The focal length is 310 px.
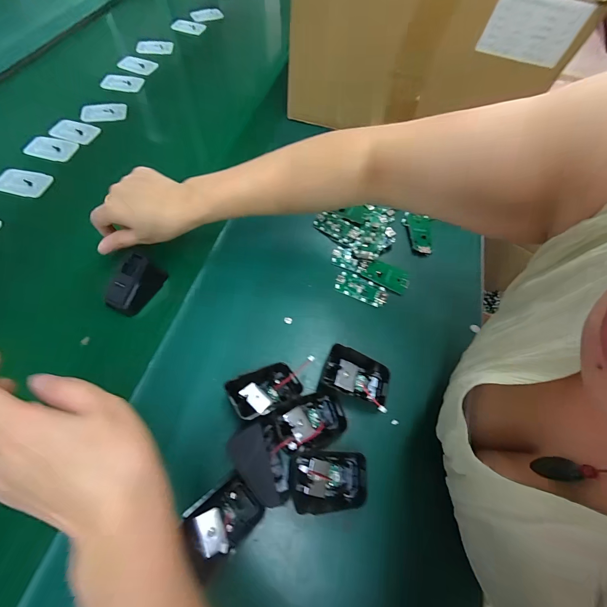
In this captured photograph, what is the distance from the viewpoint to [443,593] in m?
0.283

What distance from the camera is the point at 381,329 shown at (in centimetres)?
40.9

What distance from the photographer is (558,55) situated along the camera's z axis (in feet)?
1.219

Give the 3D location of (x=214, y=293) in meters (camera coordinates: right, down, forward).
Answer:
(-0.104, -0.012, 0.360)

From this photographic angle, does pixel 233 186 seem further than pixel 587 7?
No

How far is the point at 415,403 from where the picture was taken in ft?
1.220

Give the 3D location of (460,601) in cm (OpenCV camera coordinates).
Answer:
(14.4, 27.2, 27.9)

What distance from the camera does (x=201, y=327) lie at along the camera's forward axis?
1.131ft

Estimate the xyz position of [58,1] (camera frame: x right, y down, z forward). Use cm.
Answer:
(-68.2, -84.2, 85.1)

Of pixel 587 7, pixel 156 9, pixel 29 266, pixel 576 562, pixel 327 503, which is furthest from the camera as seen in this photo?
pixel 156 9

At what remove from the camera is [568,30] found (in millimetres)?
352

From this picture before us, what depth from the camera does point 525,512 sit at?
0.521 feet

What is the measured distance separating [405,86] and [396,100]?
0.020 m

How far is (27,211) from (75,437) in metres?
0.434

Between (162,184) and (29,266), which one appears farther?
(29,266)

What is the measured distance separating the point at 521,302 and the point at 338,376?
0.167 meters

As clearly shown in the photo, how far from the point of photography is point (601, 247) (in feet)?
0.541

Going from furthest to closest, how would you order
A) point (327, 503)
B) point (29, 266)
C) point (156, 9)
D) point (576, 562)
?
point (156, 9)
point (29, 266)
point (327, 503)
point (576, 562)

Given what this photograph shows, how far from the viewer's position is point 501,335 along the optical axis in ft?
0.740

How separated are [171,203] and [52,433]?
22.8 cm

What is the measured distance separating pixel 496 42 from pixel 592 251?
360 millimetres

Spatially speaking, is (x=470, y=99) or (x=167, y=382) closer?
(x=167, y=382)

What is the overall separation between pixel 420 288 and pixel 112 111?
58.2cm
